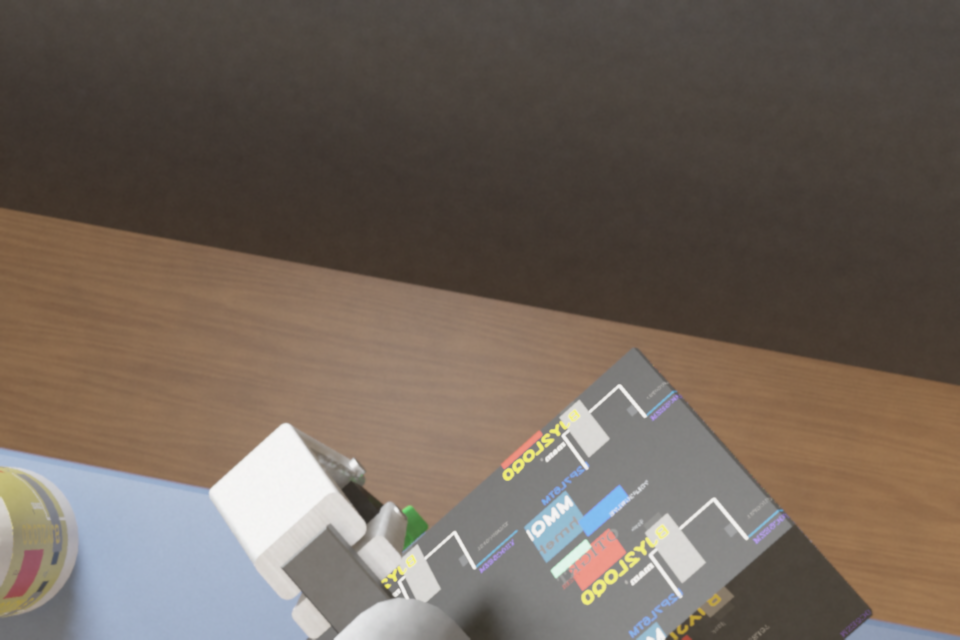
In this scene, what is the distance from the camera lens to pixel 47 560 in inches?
25.55

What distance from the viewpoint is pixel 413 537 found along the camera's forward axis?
407 mm

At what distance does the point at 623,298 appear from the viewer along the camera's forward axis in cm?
135.0

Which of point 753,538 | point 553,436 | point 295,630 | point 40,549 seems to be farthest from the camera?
point 295,630

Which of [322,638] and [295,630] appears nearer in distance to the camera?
[322,638]

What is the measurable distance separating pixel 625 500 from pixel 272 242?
1.013 meters

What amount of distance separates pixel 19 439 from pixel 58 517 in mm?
899

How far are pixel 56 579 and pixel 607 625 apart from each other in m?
0.324

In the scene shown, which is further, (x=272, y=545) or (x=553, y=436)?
(x=553, y=436)

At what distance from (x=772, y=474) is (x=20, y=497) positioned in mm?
964

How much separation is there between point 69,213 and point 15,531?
0.922 meters

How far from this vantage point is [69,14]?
2.520 feet

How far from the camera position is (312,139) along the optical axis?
0.948 metres

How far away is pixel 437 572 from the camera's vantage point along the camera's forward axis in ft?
1.541

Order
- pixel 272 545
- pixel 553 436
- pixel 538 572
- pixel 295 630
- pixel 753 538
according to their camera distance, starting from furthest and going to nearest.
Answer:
1. pixel 295 630
2. pixel 553 436
3. pixel 538 572
4. pixel 753 538
5. pixel 272 545

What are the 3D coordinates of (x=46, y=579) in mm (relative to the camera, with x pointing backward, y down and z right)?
(-656, 100, -167)

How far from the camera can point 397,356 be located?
152.1cm

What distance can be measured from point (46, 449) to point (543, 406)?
0.447 metres

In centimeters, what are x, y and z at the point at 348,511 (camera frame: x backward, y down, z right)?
(-37.2, 4.2, -2.9)

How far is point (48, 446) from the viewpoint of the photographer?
152.8 cm

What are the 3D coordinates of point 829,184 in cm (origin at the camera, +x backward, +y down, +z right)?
(-81.2, -6.5, 16.7)

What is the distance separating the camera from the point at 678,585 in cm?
40.8
